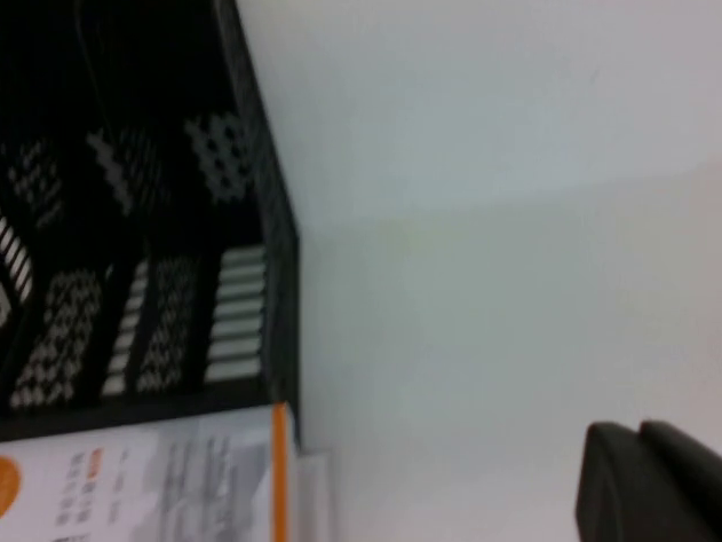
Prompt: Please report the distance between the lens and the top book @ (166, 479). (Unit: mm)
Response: 388 mm

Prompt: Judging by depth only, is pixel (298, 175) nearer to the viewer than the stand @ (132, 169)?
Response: No

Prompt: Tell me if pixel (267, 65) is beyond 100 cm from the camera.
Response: No

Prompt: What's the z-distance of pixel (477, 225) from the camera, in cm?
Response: 63.2 cm

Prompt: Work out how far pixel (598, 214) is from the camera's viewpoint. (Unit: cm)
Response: 62.2 cm

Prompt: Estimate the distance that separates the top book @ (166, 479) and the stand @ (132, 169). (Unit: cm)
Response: 24.7 cm

